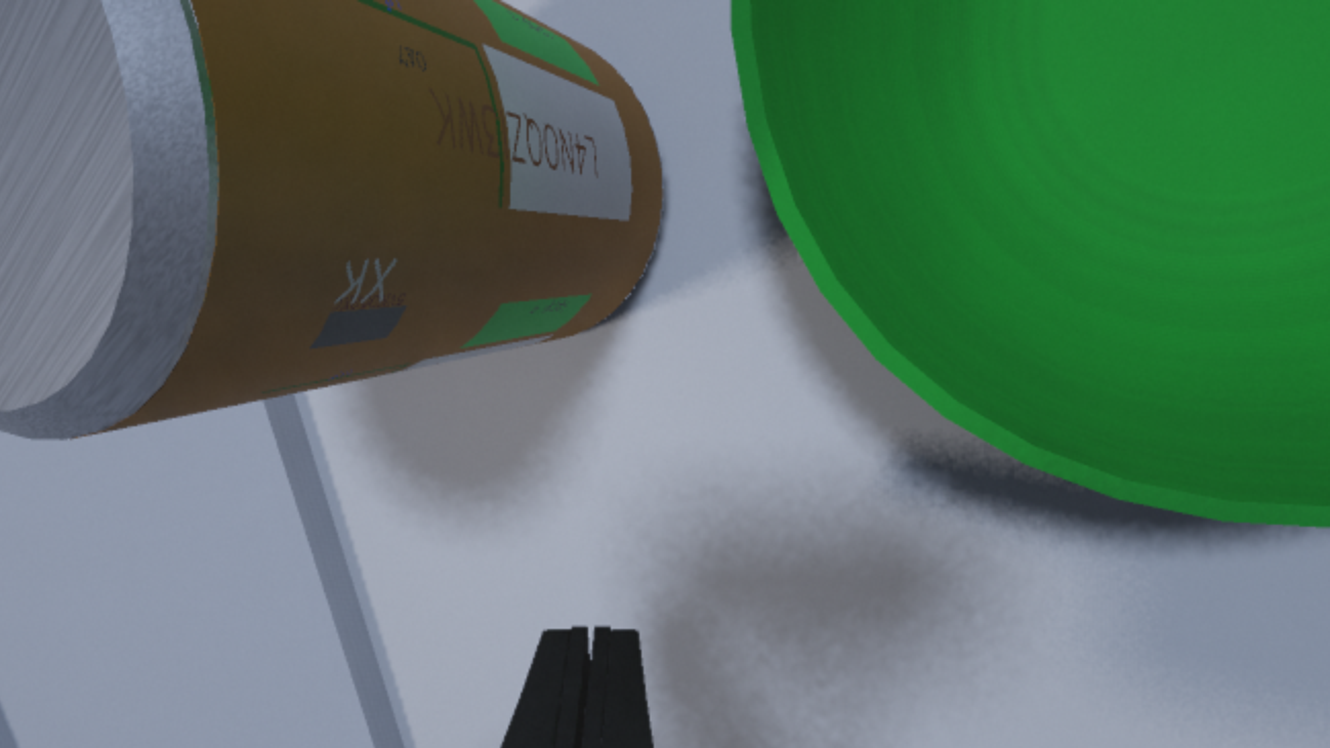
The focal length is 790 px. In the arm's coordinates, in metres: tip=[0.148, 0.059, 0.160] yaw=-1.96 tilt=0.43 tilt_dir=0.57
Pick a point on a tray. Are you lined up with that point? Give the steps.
Tray: at (144, 630)
Going straight down, the gripper lands at: (730, 505)
Error right in the picture ≈ -0.211 m
Error up in the picture ≈ -0.067 m
Picture right, in the arm's axes = (cos(yaw), sin(yaw)) = (cos(-1.96), sin(-1.96)) = (-0.379, -0.925)
Picture up, in the arm's axes = (-sin(yaw), cos(yaw)) = (0.925, -0.379)
Move = error right × picture right + error up × picture up = -0.211 × (-0.379, -0.925) + (-0.067) × (0.925, -0.379) = (0.018, 0.221) m
Target = tip + move = (0.148, 0.059) + (0.018, 0.221) = (0.166, 0.280) m
Length of the move = √(0.018² + 0.221²) = 0.222 m
Lined up (within 0.02 m)? 0.222 ≥ 0.02, so no
